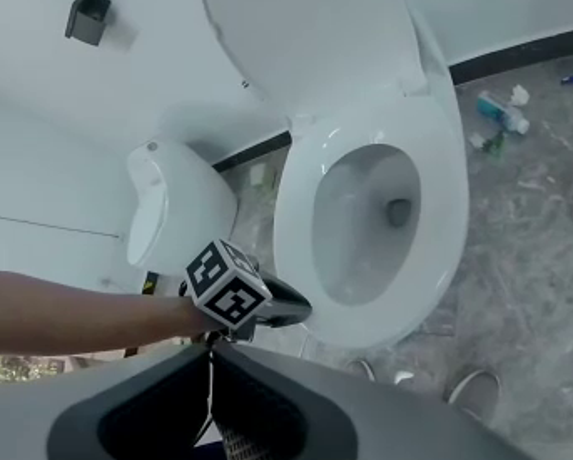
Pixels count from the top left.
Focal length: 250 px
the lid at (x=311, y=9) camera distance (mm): 374
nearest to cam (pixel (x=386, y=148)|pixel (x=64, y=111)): pixel (x=386, y=148)
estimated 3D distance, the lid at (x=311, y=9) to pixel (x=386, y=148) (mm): 311
